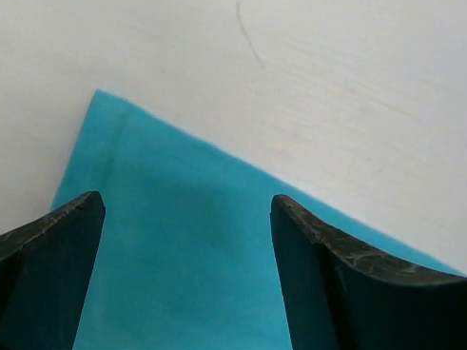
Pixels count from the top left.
Prompt: Tell the distance of the fingers tips to the teal cloth at x=183, y=309.
Response: 7.5 centimeters

